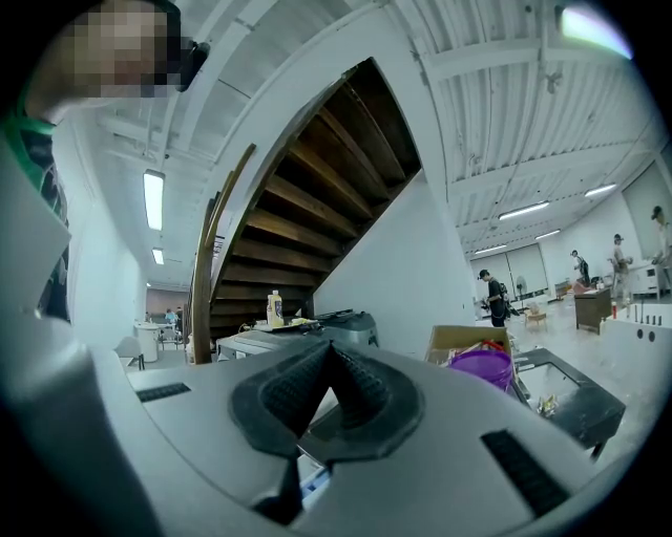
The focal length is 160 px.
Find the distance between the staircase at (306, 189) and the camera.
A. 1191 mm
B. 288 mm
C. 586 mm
A.
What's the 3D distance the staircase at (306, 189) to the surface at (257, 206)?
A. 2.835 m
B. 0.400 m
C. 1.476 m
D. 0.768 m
B.
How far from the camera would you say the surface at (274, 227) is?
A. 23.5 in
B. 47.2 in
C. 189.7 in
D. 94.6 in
B.
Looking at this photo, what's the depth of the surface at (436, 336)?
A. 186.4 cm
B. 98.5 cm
B.
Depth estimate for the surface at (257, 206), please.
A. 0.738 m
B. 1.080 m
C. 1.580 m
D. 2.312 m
B.
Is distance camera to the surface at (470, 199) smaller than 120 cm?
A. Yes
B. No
B.
